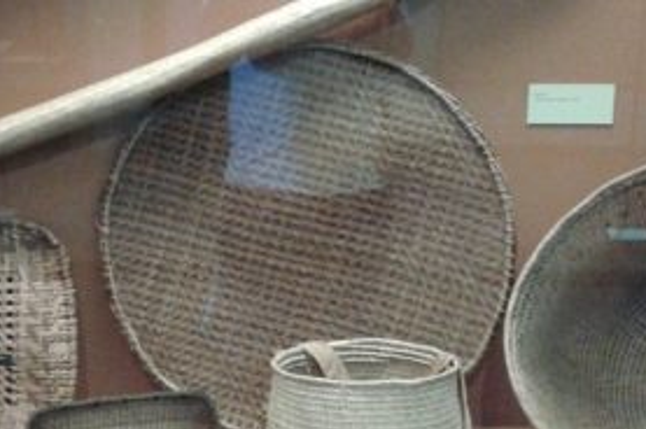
1. Can you estimate how far the large round woven tray at (x=304, y=224) is from the white label card at (x=570, y=103) (feet)? Number only.
1.1
2. Where along the depth axis is the white label card at (x=570, y=103), counting from the camera (feet)? Number only.
6.4
3. Depth of the large round woven tray at (x=304, y=224) from the viewer (feet)? Number only.
6.4
4. From where this photo was taken, how far away is the spot at pixel (x=472, y=290) (feet)? Number only.
6.4
5. Please report the distance between the lens and the spot at pixel (x=180, y=134). (in feet) Number only.
6.3
6. The spot at pixel (x=29, y=66) and the spot at pixel (x=180, y=134): distance (feet)? Number only.
0.6
